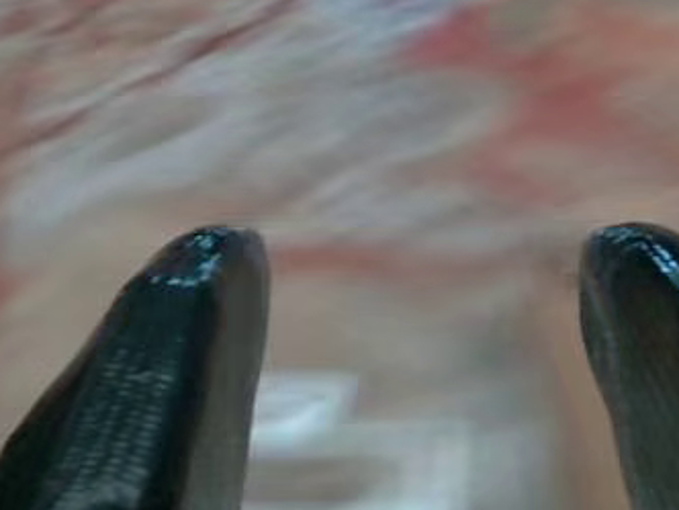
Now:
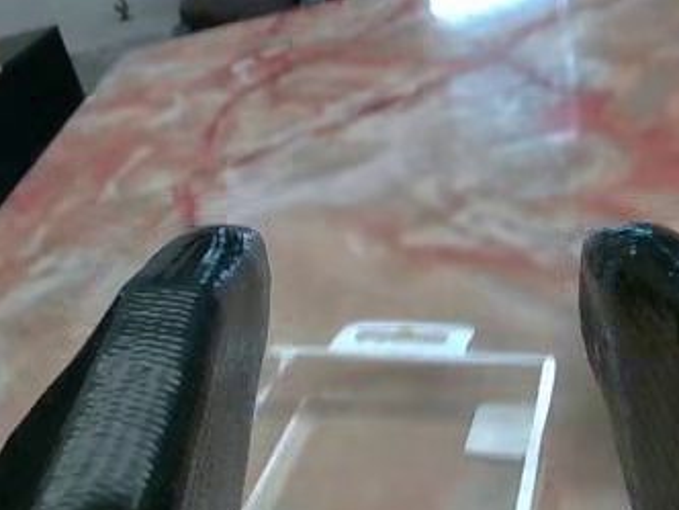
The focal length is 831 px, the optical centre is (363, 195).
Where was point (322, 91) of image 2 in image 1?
[147, 27]
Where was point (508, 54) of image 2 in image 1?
out of view
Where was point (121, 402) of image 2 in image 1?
on the gripper
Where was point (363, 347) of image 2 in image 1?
hidden
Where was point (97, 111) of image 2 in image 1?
out of view
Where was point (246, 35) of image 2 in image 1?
out of view
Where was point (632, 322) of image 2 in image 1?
on the gripper
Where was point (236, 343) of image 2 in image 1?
on the gripper
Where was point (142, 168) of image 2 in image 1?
out of view
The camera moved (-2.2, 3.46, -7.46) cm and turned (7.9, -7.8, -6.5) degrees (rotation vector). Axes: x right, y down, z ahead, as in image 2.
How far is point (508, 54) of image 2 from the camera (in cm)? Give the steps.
Match in image 1: out of view, so can't triangulate
Depth: about 58.1 cm
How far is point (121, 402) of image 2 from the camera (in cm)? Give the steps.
Match in image 1: it moves with the camera, so can't triangulate
Depth: about 6.2 cm
